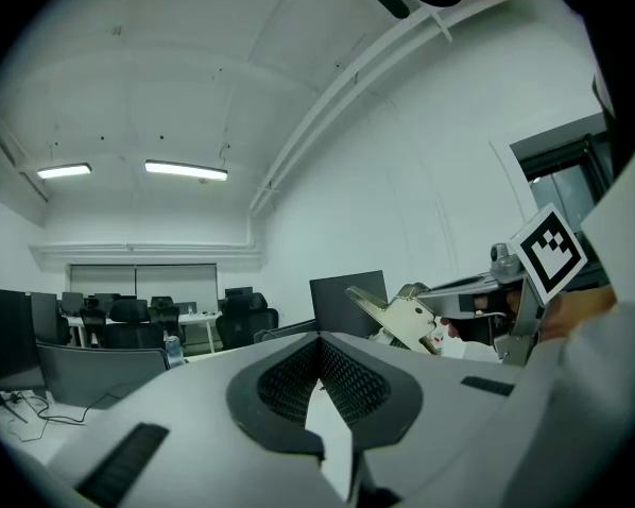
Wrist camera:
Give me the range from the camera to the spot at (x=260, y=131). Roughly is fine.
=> Around 2.0 metres.
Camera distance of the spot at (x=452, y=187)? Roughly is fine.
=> Around 0.8 metres.
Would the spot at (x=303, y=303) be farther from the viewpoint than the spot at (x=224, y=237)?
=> No.
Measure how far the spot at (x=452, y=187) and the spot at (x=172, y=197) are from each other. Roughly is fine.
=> Around 4.3 metres.
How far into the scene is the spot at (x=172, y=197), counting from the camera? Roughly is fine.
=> Around 2.5 metres.
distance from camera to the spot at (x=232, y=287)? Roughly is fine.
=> Around 3.3 metres.
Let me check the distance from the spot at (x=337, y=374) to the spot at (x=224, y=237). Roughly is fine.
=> Around 3.6 metres.
